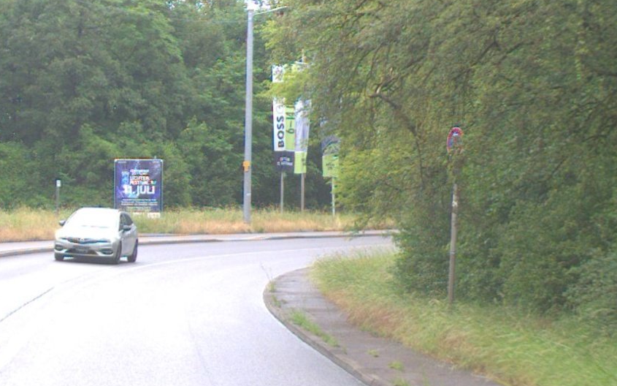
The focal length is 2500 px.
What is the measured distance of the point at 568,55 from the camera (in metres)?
28.3

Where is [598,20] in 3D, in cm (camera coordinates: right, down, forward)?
(327, -192, 2847)

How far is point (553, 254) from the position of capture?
35555mm

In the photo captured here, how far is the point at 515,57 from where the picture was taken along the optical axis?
3043 cm

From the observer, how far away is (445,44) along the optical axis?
116ft

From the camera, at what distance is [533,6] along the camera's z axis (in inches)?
1143

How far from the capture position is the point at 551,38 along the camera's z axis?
94.0 feet

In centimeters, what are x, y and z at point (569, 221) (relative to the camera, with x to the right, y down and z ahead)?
(370, 40, 3560)

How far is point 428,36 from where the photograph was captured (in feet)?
116

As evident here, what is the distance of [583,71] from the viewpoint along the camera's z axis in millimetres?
28504

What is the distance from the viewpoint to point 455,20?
3642 cm
